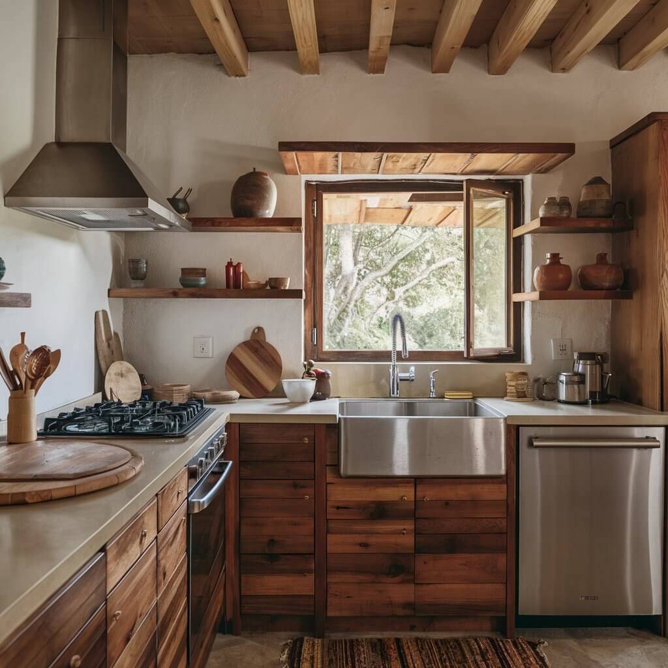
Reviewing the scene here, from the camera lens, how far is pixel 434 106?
9.83 feet

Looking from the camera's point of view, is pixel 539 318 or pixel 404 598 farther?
pixel 539 318

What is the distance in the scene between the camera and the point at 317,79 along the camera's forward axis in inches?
118

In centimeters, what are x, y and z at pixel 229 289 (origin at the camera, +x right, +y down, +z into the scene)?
(-50, -22, 282)

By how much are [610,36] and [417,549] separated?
2.63 meters

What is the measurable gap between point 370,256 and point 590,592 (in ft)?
6.73

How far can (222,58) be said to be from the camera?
9.14ft

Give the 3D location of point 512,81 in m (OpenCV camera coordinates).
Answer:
(0.92, -1.30, 2.99)

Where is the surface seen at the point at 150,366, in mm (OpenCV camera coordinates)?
(-950, 170, 3014)

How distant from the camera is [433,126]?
2996mm

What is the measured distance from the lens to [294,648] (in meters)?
2.35

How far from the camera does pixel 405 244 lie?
354cm

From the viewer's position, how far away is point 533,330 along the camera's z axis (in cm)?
301

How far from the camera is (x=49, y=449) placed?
1.55 metres

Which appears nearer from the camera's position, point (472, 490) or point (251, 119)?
point (472, 490)

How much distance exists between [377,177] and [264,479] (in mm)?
1669

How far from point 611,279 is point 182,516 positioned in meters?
2.20

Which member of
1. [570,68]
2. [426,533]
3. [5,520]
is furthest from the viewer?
[570,68]

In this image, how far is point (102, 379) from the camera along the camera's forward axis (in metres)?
2.67

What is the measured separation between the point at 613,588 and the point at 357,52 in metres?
2.77

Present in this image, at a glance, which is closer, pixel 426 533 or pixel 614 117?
pixel 426 533

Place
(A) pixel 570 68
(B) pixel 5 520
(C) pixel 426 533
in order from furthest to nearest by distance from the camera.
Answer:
(A) pixel 570 68 > (C) pixel 426 533 > (B) pixel 5 520

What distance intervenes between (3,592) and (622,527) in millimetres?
2333
